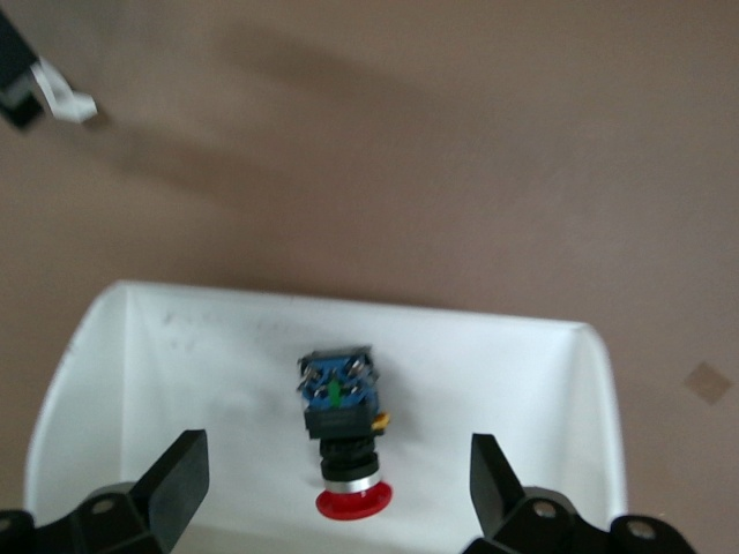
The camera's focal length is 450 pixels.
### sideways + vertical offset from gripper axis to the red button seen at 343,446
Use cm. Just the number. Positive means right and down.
(-0.4, 4.0)

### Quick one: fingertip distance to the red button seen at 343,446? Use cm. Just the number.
8.4

